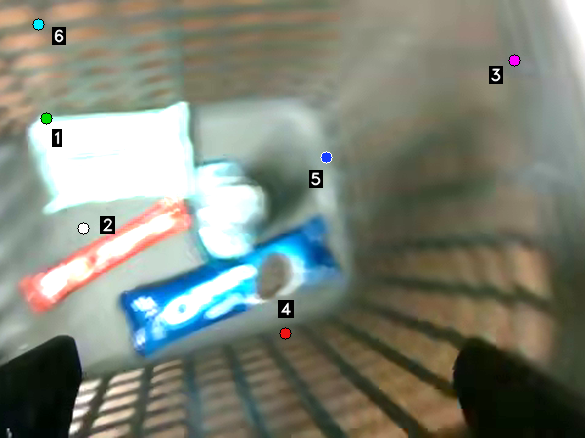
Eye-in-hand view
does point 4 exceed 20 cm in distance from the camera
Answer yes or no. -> yes
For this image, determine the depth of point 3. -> roughly 21.2 cm
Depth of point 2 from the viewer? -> roughly 35.4 cm
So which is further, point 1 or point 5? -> point 5
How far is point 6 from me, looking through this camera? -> roughly 20.5 cm
